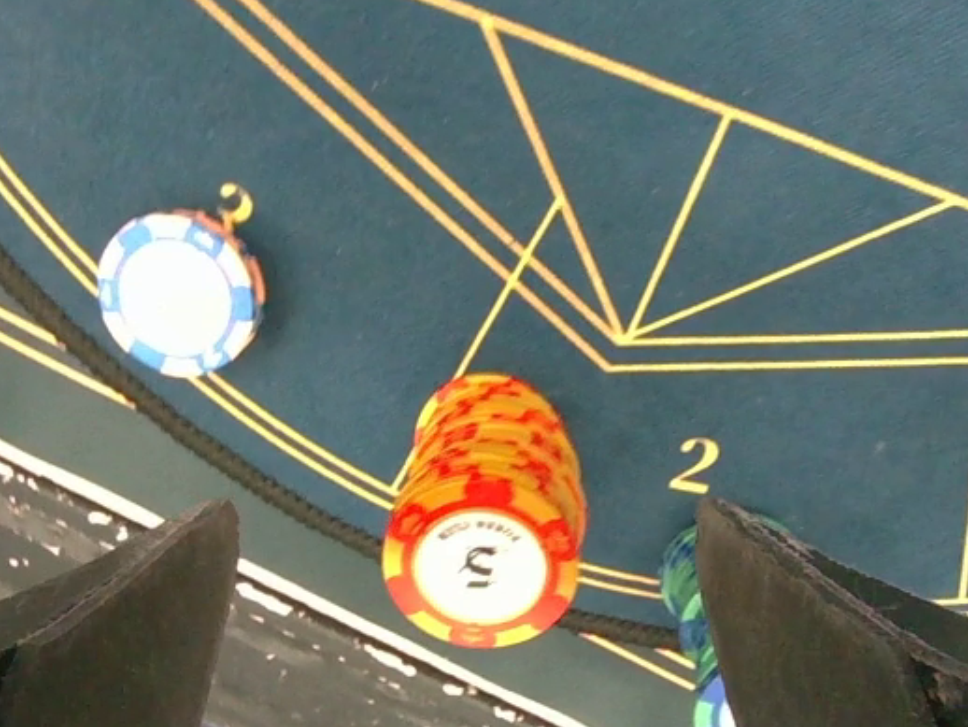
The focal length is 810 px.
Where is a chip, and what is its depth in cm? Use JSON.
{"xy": [178, 270], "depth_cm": 19.8}
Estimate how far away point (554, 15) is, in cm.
18.4
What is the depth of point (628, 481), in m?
0.229
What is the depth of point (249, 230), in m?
0.210
